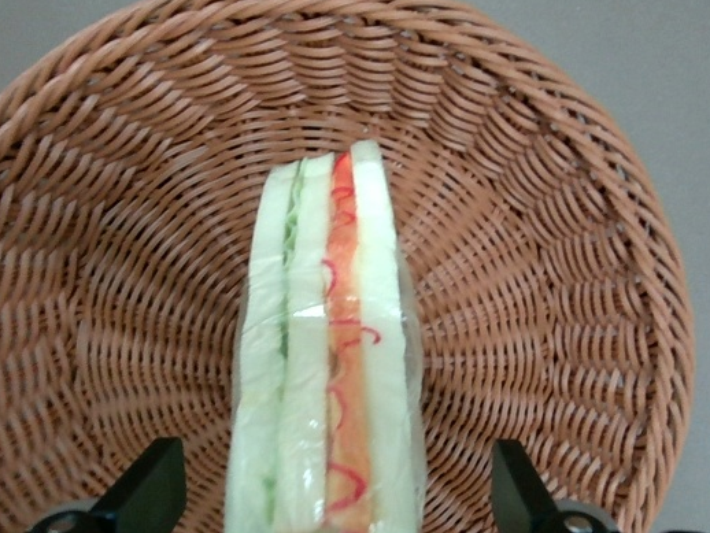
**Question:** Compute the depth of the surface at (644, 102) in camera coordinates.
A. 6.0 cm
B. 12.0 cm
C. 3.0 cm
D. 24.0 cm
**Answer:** D.

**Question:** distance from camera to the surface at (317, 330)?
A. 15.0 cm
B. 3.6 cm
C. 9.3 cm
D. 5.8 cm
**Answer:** A.

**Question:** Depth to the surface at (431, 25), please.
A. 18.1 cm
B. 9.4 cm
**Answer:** A.

